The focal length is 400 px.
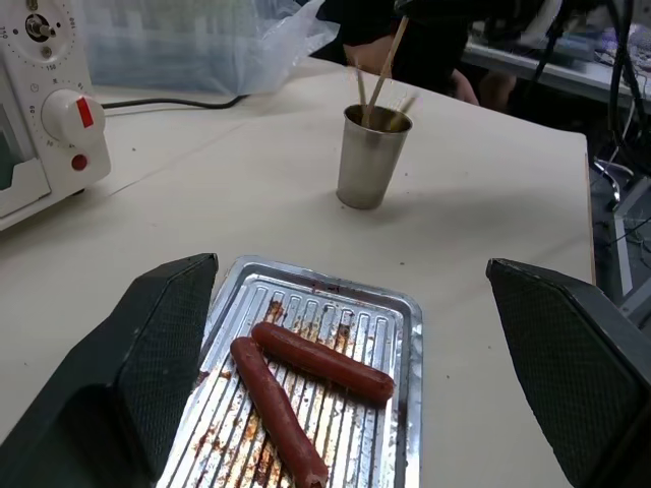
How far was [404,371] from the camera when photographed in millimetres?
238

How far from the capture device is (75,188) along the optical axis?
1.004 feet

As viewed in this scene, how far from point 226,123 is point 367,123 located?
8.06 inches

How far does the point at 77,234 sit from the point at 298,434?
23.2cm

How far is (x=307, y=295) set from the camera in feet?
0.92

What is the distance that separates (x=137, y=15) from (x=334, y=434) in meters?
0.51

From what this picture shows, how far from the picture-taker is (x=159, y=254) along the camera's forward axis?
0.985ft

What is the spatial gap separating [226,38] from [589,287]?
1.721ft

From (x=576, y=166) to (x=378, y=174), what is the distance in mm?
324

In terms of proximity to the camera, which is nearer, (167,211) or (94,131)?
(94,131)

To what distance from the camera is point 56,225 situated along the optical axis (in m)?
0.31

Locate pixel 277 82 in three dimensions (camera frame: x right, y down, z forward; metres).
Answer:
(-0.066, -0.230, 0.557)

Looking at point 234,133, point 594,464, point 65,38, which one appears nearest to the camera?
point 594,464

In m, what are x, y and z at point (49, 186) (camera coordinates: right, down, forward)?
(-0.197, -0.044, 0.285)

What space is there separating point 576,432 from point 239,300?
0.739ft

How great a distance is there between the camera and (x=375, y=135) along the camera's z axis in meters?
0.34

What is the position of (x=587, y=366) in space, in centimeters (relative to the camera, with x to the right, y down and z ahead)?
(4.3, 2.0, 6.6)

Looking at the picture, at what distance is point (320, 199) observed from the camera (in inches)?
15.33

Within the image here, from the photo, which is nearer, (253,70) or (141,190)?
(141,190)

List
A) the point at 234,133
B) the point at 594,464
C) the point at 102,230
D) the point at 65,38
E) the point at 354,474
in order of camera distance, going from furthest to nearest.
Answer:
the point at 234,133 > the point at 102,230 > the point at 65,38 > the point at 354,474 > the point at 594,464

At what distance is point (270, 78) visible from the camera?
1.756 ft

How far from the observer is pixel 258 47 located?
1.645ft
